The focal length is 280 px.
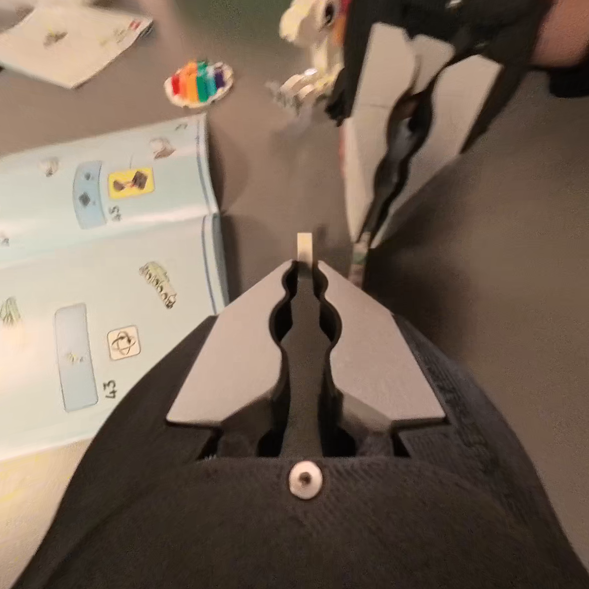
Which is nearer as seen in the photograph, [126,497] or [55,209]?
[126,497]

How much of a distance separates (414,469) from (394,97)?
157mm

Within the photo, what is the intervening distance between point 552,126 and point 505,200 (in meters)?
0.089

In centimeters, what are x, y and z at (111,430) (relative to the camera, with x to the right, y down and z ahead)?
(-4.0, 3.0, 6.4)

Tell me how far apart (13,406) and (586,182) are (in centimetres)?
37.7

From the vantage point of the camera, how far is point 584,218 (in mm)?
170

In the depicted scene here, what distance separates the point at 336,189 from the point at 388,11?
0.095 metres

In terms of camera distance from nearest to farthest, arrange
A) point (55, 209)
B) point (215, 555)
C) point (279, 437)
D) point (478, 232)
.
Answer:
point (215, 555) → point (279, 437) → point (478, 232) → point (55, 209)

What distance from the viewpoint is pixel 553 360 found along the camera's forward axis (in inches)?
5.51

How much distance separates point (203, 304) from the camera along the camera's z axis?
158 mm

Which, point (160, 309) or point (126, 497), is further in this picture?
point (160, 309)

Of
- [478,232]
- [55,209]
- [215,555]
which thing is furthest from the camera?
[55,209]

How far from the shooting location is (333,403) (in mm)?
74

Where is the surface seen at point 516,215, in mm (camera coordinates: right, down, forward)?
(149, -53, 177)

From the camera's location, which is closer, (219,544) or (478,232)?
(219,544)

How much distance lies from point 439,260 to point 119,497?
0.594 ft

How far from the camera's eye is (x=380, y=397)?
2.69 inches

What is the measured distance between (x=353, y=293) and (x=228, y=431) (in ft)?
0.212

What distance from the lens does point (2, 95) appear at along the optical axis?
29.6 cm

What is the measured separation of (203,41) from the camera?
304 mm

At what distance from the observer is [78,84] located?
11.41 inches

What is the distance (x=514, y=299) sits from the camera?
0.510ft

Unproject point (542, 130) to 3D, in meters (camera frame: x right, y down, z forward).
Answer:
(0.194, -0.128, 0.204)
